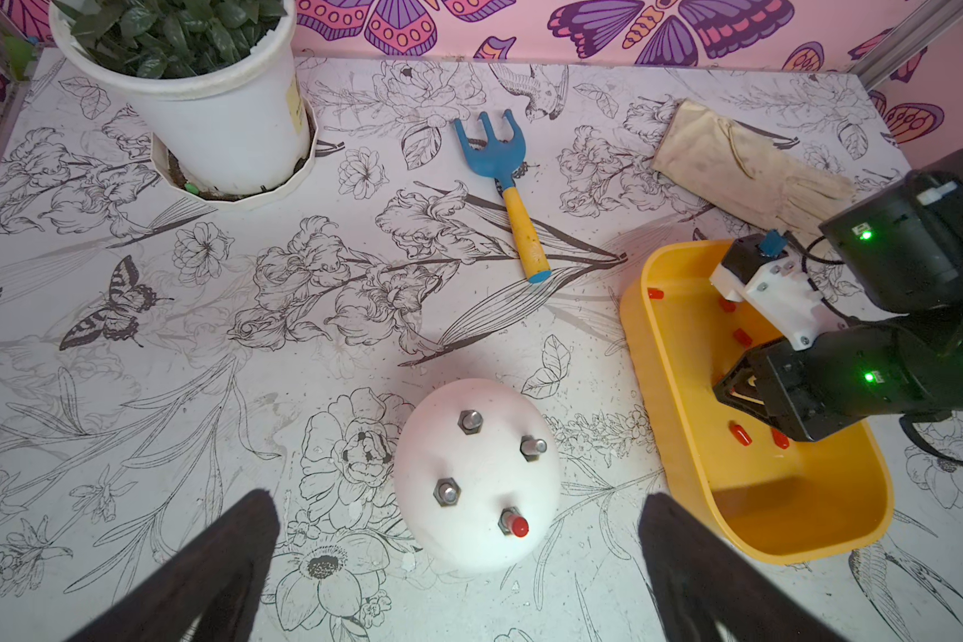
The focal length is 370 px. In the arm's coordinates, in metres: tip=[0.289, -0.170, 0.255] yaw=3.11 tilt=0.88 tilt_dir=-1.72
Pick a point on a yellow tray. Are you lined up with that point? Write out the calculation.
Yellow tray: pixel (799, 504)
Going straight down, the gripper lands at: (429, 490)
Offset right in the picture ≈ 0.344 m
Offset up in the picture ≈ -0.018 m
Picture right, in the arm's axes = (cos(yaw), sin(yaw)) = (cos(3.11), sin(3.11)) = (-1.000, 0.032)
Picture up, in the arm's axes = (-sin(yaw), cos(yaw)) = (-0.032, -1.000)
Move = offset right * picture right + offset up * picture up = 0.344 * (-1.000, 0.032) + (-0.018) * (-0.032, -1.000) = (-0.343, 0.029) m
Target = tip + move = (0.289, -0.170) + (-0.343, 0.029) = (-0.054, -0.141) m
Length of the move = sqrt((-0.343)^2 + 0.029^2) = 0.344 m
Lined up (within 0.02 m)? 0.344 >= 0.02, so no
